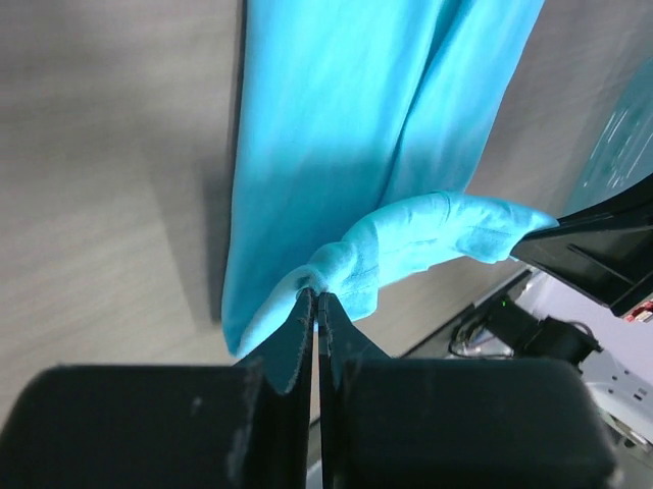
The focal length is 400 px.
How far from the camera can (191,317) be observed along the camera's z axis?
22.1cm

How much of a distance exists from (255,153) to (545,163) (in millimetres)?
383

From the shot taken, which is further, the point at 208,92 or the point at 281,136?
the point at 281,136

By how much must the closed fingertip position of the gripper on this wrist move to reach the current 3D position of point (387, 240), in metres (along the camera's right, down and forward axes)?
(0.035, -0.021, 0.064)

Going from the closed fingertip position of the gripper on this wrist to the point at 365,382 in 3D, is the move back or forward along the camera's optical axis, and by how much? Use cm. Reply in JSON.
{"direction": "back", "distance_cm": 11.5}

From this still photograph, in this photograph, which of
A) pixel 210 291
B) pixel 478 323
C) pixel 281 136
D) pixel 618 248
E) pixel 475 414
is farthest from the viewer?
pixel 478 323

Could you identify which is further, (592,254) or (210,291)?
(592,254)

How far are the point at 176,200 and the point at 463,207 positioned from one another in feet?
0.524

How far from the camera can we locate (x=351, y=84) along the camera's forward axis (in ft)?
0.639

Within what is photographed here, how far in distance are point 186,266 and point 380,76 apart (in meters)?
0.137

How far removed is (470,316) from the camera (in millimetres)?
581

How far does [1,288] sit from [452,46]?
24.3cm

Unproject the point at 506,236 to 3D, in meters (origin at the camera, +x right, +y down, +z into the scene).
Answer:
(0.117, -0.006, 0.260)

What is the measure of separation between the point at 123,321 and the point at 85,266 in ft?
0.131

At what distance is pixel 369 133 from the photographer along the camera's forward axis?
221 mm

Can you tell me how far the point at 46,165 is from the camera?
13.5 cm

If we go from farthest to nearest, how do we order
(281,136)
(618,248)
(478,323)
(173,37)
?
(478,323) → (618,248) → (281,136) → (173,37)

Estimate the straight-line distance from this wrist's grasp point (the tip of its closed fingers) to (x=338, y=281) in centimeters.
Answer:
3.8

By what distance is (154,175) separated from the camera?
0.162m

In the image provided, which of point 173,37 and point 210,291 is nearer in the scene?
point 173,37

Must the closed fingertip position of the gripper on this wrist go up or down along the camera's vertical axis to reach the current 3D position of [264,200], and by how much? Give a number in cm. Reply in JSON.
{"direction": "up", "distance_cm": 4.1}

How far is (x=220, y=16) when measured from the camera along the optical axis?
0.471ft

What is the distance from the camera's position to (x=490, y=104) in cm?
27.6

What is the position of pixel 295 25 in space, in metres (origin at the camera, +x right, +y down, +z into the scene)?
(-0.013, -0.087, 0.157)

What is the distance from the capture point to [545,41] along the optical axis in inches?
11.60

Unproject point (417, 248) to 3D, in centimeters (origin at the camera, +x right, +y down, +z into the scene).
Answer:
(5.3, 0.1, 23.7)

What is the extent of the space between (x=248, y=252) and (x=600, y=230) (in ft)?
0.724
